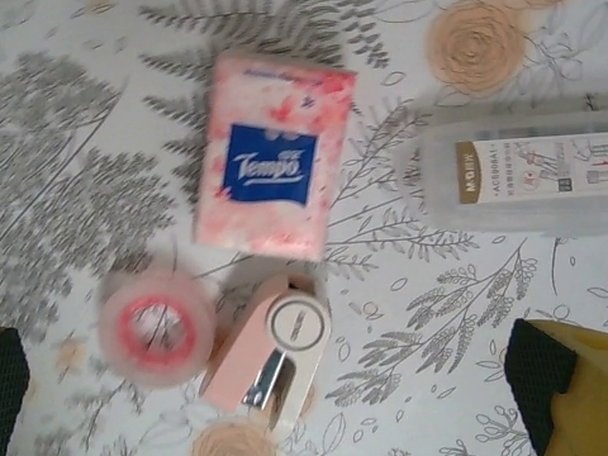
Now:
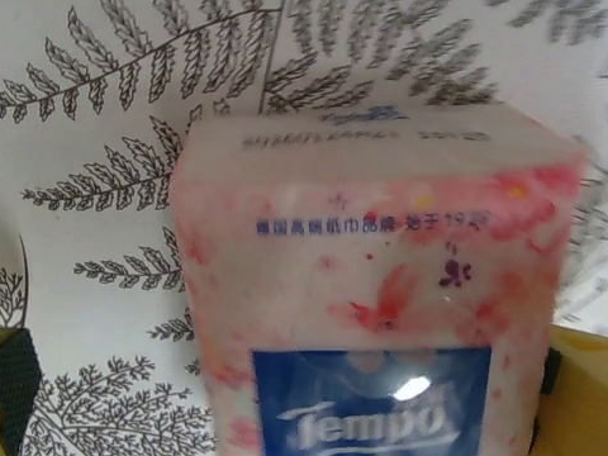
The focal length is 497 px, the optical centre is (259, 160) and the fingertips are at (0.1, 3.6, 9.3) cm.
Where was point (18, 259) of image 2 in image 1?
[121, 84]
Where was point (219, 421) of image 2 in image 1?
[207, 160]
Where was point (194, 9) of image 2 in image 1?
[243, 6]
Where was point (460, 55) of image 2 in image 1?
[334, 57]
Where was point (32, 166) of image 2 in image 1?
[150, 44]
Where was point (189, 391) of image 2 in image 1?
[167, 184]
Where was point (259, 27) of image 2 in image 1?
[265, 21]
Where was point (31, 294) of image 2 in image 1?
[117, 103]
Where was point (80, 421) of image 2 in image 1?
[103, 186]
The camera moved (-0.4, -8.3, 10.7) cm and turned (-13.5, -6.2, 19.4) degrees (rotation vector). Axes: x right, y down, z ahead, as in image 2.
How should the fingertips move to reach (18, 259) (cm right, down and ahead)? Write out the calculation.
In image 1: (121, 84)
Lens distortion: small
Without the rotation = (121, 84) rotated by (13.5, 6.2, -19.4) degrees = (133, 8)
Disparity in y = 8 - 259 = -251 px
Pixels from centre = 8 - 160 = -152 px
Depth = (focal length × move down - pixels from centre × move ahead) / disparity = (497 × (-8.3) - (-152) × 10.7) / (-251) = (-4125.1 - (-1626.4)) / (-251) = -2498.7 / (-251) = 10.0 cm
Right of the camera = (x - centre x) × depth / focal length = (18 - 259) × 10.0 / 497 = -4.8 cm
Down from the camera = (y - centre y) × depth / focal length = (259 - 160) × 10.0 / 497 = 2.0 cm
Offset = (right, down, depth) - fingertips = (-4.8, 2.0, 10.0) - (0.1, 3.6, 9.3) = (-4.9, -1.6, 0.7) cm
Would the fingertips close on that exact spot? maybe
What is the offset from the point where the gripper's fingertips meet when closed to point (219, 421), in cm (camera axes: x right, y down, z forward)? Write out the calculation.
In image 1: (207, 160)
Lens distortion: small
Without the rotation = (207, 160) rotated by (13.5, 6.2, -19.4) degrees = (243, 52)
Disparity in y = 52 - 421 = -369 px
Pixels from centre = 52 - 160 = -108 px
Depth = (focal length × move down - pixels from centre × move ahead) / disparity = (497 × (-8.3) - (-108) × 10.7) / (-369) = (-4125.1 - (-1155.6)) / (-369) = -2969.5 / (-369) = 8.0 cm
Right of the camera = (x - centre x) × depth / focal length = (219 - 259) × 8.0 / 497 = -0.6 cm
Down from the camera = (y - centre y) × depth / focal length = (421 - 160) × 8.0 / 497 = 4.2 cm
Offset = (right, down, depth) - fingertips = (-0.6, 4.2, 8.0) - (0.1, 3.6, 9.3) = (-0.7, 0.6, -1.3) cm
Would the fingertips close on that exact spot? yes
